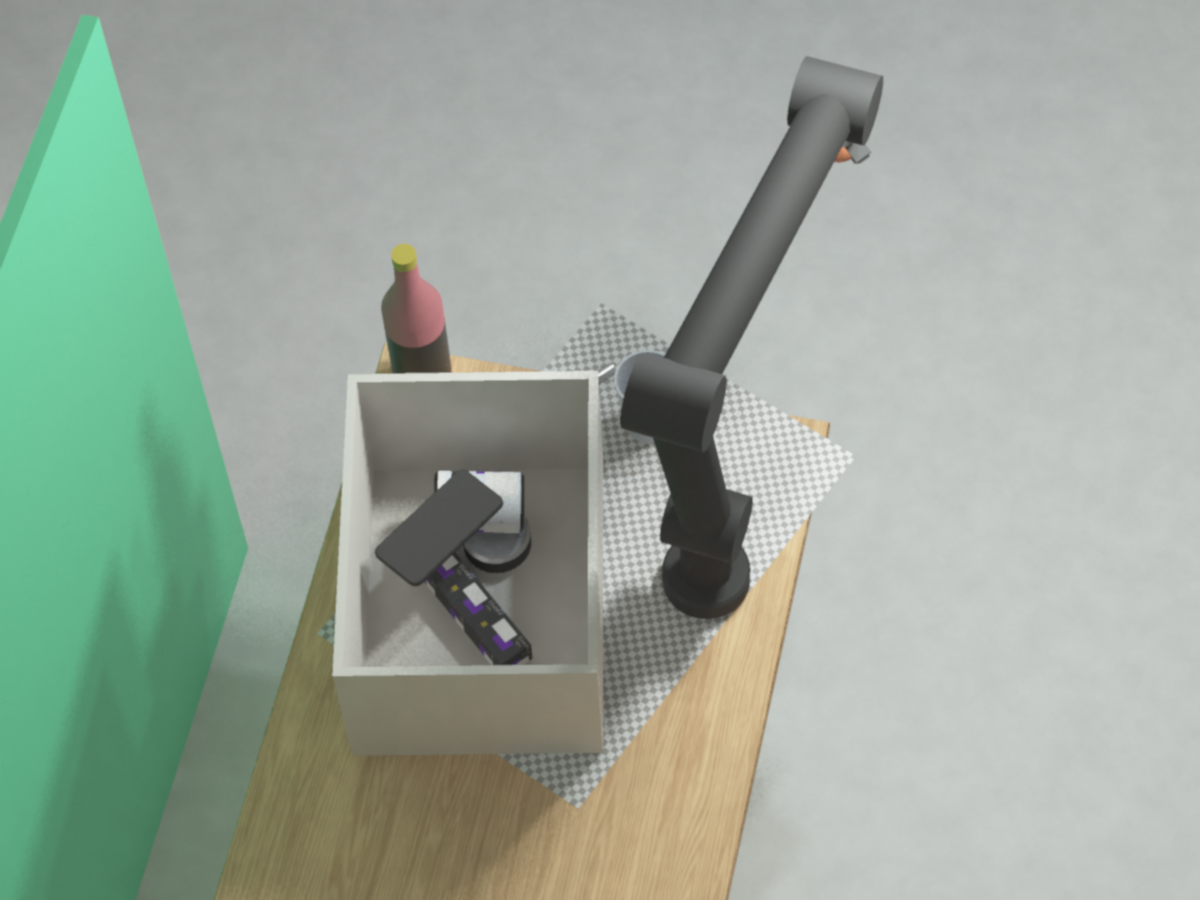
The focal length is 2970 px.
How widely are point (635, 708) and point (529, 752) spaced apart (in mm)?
139

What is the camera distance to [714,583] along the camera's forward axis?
3.598 meters

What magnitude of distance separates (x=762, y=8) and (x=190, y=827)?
169.8 centimetres

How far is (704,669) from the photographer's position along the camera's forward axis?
3.598m

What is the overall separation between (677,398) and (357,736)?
70.7 centimetres

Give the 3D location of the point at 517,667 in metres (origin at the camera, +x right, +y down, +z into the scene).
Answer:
(-0.093, 0.246, 3.363)

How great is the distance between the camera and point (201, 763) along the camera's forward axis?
4314 mm

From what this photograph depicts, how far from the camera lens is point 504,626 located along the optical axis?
3.587m

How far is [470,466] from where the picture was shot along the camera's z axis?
147.06 inches

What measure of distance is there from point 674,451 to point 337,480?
58.08 inches

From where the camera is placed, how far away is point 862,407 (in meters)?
4.580

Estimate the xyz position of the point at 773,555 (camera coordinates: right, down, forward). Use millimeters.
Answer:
(215, 130, 3673)

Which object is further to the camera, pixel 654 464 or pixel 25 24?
pixel 25 24

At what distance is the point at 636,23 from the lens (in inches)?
195.49

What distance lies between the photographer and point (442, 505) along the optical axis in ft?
11.735

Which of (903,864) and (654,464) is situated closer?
(654,464)

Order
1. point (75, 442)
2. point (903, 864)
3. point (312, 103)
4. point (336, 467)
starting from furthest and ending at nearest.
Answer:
point (312, 103) → point (336, 467) → point (903, 864) → point (75, 442)
